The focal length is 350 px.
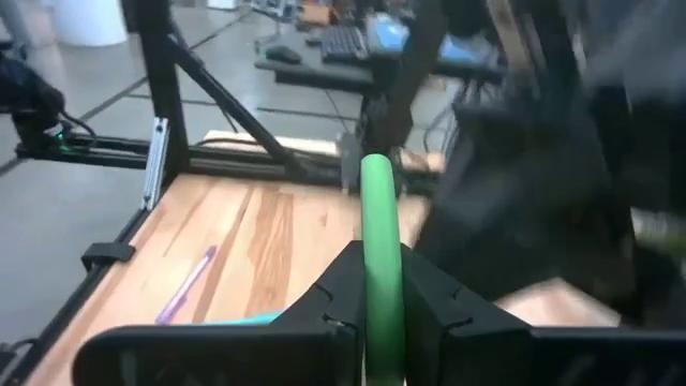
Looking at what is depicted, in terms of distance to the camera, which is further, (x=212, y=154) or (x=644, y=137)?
(x=212, y=154)

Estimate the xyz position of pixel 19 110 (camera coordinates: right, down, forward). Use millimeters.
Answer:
(-538, -140, 573)

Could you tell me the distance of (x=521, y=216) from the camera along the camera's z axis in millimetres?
124

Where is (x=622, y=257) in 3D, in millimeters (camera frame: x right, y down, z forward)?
(110, 25, 137)

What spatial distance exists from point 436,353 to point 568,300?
0.540 meters

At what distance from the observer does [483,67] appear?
3.273 feet

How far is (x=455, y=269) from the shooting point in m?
0.127

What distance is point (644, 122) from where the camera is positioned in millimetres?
105

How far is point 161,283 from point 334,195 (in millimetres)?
312

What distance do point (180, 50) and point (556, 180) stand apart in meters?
0.556

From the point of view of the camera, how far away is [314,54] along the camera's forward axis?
1.153 meters

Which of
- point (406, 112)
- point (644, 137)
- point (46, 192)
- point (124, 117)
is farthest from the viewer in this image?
point (124, 117)

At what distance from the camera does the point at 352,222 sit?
0.583 m

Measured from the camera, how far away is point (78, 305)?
403 millimetres

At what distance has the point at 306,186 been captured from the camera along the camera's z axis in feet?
2.141

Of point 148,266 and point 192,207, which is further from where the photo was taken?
point 192,207

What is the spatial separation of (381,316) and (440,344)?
20mm

